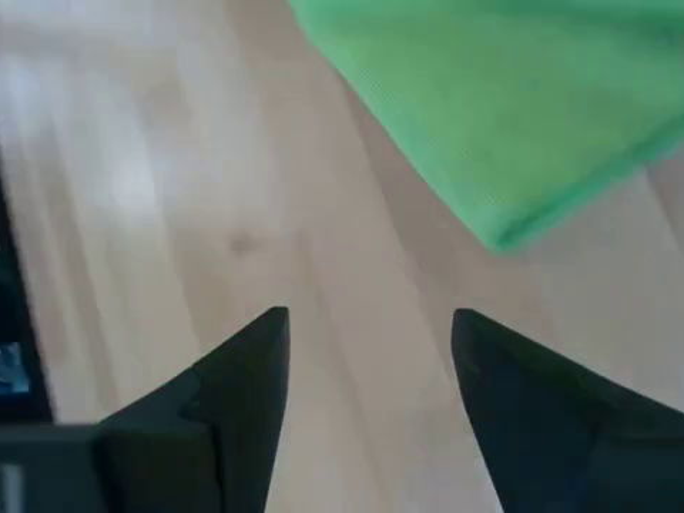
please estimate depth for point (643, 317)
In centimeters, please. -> It's about 15.3 cm away.
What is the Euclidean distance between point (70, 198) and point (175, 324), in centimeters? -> 14.3 cm or so.
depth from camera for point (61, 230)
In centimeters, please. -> Roughly 34.0 cm from the viewpoint.
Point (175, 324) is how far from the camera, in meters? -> About 0.273 m.
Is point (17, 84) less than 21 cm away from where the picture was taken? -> nope
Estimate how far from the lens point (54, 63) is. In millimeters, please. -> 343 mm from the camera.
